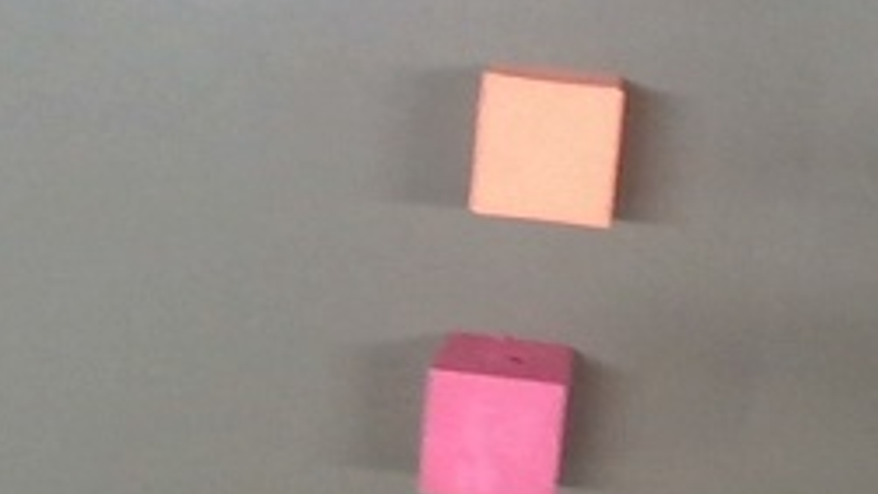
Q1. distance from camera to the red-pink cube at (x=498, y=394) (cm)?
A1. Approx. 59.9 cm.

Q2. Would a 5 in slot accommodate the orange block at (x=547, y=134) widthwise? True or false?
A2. True.

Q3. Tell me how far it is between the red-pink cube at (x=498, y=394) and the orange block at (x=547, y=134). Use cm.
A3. Approx. 11.9 cm.

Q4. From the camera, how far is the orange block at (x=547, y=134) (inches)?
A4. Approx. 22.6 in.

